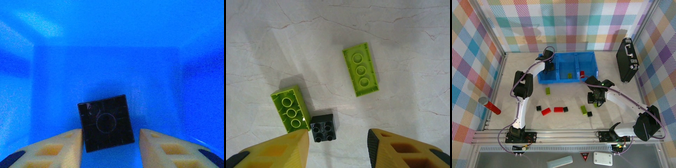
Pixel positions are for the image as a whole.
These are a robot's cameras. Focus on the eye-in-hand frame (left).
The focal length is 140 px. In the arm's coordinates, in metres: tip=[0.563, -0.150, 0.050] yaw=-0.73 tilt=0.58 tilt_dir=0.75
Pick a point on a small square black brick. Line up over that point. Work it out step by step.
Small square black brick: at (106, 123)
Going straight down, the gripper lands at: (111, 136)
Offset right in the picture ≈ -0.003 m
Offset up in the picture ≈ 0.009 m
Picture right, in the arm's axes = (cos(yaw), sin(yaw)) = (cos(-0.73), sin(-0.73)) = (0.745, -0.667)
Picture up, in the arm's axes = (-sin(yaw), cos(yaw)) = (0.667, 0.745)
Move = offset right × picture right + offset up × picture up = -0.003 × (0.745, -0.667) + 0.009 × (0.667, 0.745) = (0.004, 0.009) m
New position = tip + move = (0.563, -0.150) + (0.004, 0.009) = (0.567, -0.141) m
Distance to move = √(0.004² + 0.009²) = 0.010 m
Already lined up (within 0.02 m)? 0.010 < 0.02, so yes
